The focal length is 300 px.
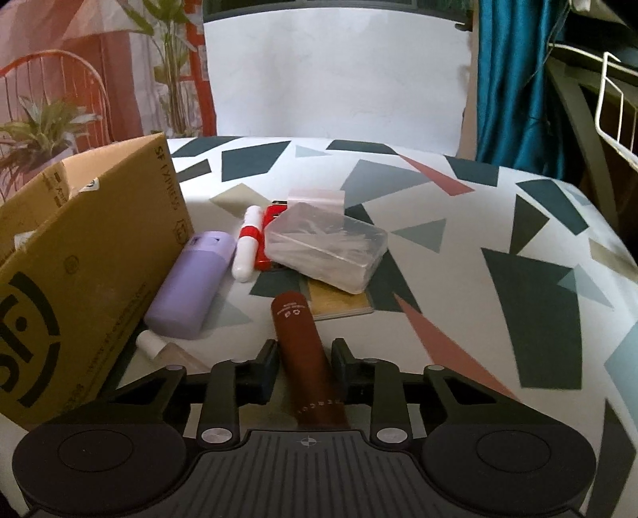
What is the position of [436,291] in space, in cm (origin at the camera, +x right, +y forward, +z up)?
(9.5, 20.7, -0.8)

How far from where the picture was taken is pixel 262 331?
0.186m

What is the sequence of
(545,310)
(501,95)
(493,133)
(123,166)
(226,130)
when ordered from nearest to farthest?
(123,166) < (545,310) < (501,95) < (493,133) < (226,130)

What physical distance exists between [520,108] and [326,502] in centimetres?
51.3

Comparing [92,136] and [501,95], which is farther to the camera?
[92,136]

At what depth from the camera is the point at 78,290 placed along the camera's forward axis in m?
0.125

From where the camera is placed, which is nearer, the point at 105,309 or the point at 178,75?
the point at 105,309

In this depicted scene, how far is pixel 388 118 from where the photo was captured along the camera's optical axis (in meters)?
1.752

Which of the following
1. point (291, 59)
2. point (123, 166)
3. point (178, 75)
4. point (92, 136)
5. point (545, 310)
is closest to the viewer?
point (123, 166)

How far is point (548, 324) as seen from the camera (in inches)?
6.95

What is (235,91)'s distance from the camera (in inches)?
72.86

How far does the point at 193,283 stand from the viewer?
0.615ft

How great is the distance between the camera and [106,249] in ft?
0.472

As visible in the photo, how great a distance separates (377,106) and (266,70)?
81.1cm

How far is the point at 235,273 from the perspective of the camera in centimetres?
21.3

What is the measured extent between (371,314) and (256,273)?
90 millimetres

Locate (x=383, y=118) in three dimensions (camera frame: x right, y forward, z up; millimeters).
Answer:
(509, 1765, 1092)

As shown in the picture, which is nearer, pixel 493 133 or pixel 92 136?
pixel 493 133

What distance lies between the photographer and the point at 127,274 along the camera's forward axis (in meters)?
0.164

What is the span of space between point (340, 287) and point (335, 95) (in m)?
1.991

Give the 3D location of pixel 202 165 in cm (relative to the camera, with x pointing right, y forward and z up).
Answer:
(-15.4, 39.4, 16.8)

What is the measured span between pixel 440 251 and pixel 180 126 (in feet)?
3.048

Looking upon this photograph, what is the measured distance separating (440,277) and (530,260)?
114 mm
